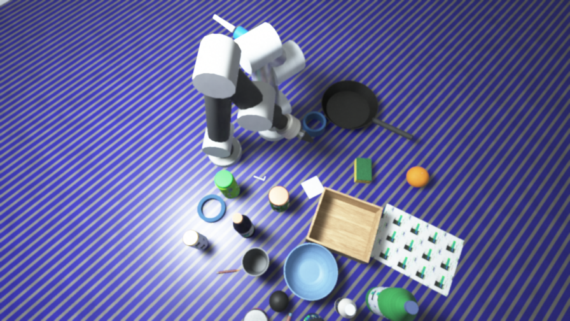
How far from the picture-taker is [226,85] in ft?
2.36

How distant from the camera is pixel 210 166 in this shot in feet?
4.04

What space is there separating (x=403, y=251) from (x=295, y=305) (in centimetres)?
43.1

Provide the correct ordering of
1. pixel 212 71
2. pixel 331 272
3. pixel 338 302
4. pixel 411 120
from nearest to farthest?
1. pixel 212 71
2. pixel 338 302
3. pixel 331 272
4. pixel 411 120

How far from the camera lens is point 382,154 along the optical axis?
4.066ft

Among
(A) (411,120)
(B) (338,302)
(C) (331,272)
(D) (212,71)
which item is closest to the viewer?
(D) (212,71)

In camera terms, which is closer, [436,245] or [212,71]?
[212,71]

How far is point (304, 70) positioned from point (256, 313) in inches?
40.20

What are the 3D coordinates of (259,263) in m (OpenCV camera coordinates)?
(-0.092, 0.368, 1.086)

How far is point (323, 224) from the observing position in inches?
44.68

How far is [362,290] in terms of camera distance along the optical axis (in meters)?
1.05

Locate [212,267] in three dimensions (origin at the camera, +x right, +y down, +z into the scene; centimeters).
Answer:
(-26.1, 38.2, 108.8)

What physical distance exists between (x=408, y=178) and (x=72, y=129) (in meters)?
1.41

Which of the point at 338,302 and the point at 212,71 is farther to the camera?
the point at 338,302

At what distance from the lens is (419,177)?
3.692ft

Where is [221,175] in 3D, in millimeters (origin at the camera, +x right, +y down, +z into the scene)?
(-223, 52, 1058)

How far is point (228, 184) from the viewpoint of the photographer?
104.5cm

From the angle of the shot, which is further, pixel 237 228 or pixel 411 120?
pixel 411 120

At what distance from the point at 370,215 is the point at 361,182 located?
13.1 centimetres

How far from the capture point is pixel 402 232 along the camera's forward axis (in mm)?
1121

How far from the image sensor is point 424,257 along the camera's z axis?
1.09 metres

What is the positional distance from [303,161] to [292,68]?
1.291 ft

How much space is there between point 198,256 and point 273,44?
2.536 ft
